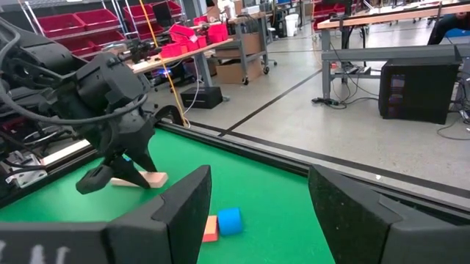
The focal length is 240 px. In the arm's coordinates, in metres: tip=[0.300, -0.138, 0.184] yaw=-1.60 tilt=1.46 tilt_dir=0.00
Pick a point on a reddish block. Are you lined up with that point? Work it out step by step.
Reddish block: at (211, 229)
Where the gripper would land, going straight down: below the image
Gap right in the image ≈ -0.084 m
Gap up in the image ≈ 0.133 m
Image right, in the arm's axes = (cos(yaw), sin(yaw)) = (cos(-1.60), sin(-1.60)) = (-0.029, -1.000)
Image up, in the arm's axes = (-sin(yaw), cos(yaw)) = (1.000, -0.029)
Move = gap right × image right + gap up × image up = -0.084 × (-0.029, -1.000) + 0.133 × (1.000, -0.029) = (0.135, 0.080) m
New position = tip + move = (0.300, -0.138) + (0.135, 0.080) = (0.435, -0.058) m
Length of the move = √(0.135² + 0.080²) = 0.157 m
Lined up (within 0.02 m)? 0.157 ≥ 0.02, so no
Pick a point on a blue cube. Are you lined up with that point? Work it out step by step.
Blue cube: at (230, 219)
Where the gripper would land, going straight down: below the image
Gap right in the image ≈ -0.057 m
Gap up in the image ≈ 0.141 m
Image right, in the arm's axes = (cos(yaw), sin(yaw)) = (cos(-1.60), sin(-1.60)) = (-0.029, -1.000)
Image up, in the arm's axes = (-sin(yaw), cos(yaw)) = (1.000, -0.029)
Move = gap right × image right + gap up × image up = -0.057 × (-0.029, -1.000) + 0.141 × (1.000, -0.029) = (0.143, 0.053) m
New position = tip + move = (0.300, -0.138) + (0.143, 0.053) = (0.443, -0.085) m
Length of the move = √(0.143² + 0.053²) = 0.153 m
Lined up (within 0.02 m)? 0.153 ≥ 0.02, so no
